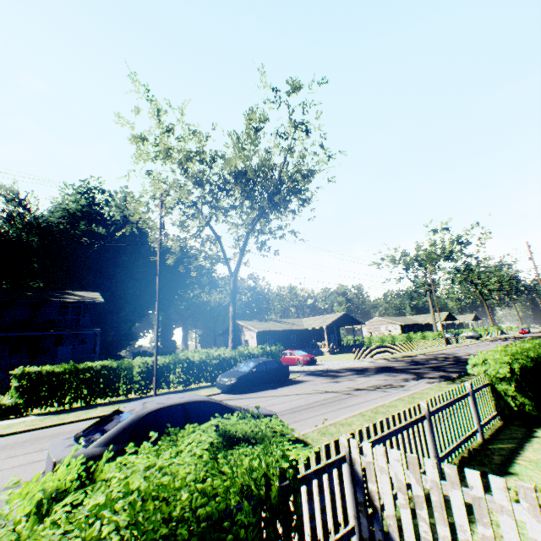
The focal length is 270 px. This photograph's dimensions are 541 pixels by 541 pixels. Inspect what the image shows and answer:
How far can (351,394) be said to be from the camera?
502 inches

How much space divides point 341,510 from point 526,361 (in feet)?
26.8

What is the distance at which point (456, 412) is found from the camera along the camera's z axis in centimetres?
616

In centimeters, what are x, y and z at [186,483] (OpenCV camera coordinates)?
(-60, 151, 192)

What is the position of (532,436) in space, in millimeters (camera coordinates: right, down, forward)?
(6298, 3999, 6512)

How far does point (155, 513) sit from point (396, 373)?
64.6 ft

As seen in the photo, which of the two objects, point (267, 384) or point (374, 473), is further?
point (267, 384)

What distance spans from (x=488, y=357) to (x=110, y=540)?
10.1 metres

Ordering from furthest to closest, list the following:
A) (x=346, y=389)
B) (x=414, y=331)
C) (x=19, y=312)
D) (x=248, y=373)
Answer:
(x=414, y=331) > (x=19, y=312) > (x=248, y=373) > (x=346, y=389)

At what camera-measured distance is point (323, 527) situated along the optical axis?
128 inches

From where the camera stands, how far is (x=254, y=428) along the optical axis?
2.93m

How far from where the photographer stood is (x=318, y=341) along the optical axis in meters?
48.8

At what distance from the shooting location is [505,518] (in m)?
2.41

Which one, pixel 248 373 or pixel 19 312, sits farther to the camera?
pixel 19 312

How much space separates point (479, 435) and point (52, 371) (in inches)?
712

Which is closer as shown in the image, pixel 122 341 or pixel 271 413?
pixel 271 413

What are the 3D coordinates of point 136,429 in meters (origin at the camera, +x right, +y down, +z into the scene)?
(-2.44, 2.90, 4.93)

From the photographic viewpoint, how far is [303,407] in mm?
10914

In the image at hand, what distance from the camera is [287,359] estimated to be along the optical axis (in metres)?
29.1

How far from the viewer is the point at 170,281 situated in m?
55.4

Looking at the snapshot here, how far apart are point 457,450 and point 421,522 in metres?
3.85

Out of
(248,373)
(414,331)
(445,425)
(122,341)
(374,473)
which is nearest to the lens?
(374,473)

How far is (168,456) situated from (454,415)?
252 inches
